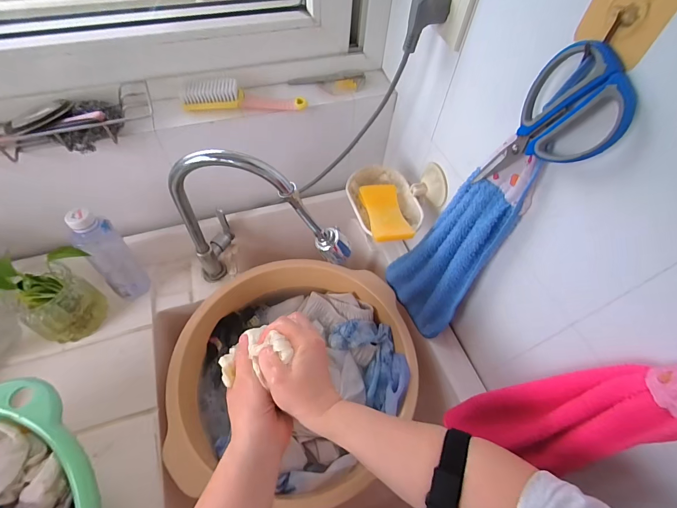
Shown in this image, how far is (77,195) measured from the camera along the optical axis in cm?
54.8

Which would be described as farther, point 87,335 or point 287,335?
point 87,335

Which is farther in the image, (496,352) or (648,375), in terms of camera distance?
(496,352)

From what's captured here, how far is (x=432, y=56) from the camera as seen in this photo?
445 mm

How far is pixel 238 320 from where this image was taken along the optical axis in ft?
2.045

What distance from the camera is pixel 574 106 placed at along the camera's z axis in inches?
10.46

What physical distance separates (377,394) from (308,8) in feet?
2.039

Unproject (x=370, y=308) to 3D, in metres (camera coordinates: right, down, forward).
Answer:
(0.059, 0.102, 0.621)

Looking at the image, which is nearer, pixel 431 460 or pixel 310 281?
pixel 431 460

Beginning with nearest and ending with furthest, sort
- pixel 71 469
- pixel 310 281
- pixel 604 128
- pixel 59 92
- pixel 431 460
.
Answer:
pixel 604 128, pixel 431 460, pixel 71 469, pixel 59 92, pixel 310 281

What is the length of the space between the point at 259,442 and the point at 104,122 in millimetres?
427

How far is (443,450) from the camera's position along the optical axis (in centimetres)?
30.2

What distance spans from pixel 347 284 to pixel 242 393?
0.322 metres

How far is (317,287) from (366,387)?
205mm

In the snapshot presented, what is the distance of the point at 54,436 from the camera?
34.3cm

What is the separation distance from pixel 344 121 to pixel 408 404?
18.04 inches

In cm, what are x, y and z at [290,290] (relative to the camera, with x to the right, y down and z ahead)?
(-9.5, 7.2, 66.4)

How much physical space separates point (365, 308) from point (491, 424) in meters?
0.271

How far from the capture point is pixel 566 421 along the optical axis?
319mm

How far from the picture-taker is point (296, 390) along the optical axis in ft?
1.113

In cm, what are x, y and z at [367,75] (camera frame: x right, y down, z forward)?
(4.9, -30.1, 56.5)

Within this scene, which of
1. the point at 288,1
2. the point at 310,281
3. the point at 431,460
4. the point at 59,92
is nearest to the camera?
the point at 431,460

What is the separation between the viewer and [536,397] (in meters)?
0.347
